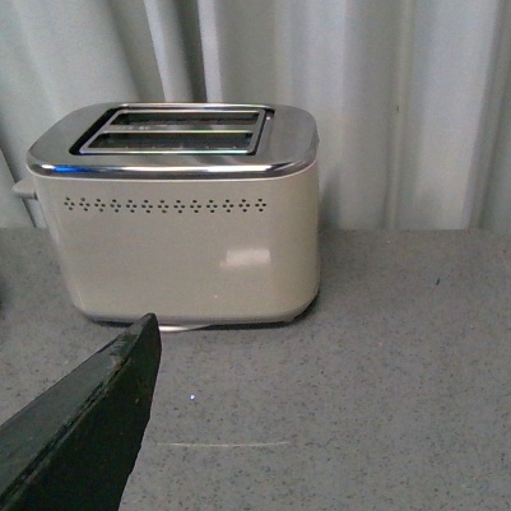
If the end effector travels 7 inches straight along where it's pointed, does it stop short of the toaster at (182,222)? -> Yes.
Should you shift left or right to be lined up with the toaster at (182,222)? -> Left.
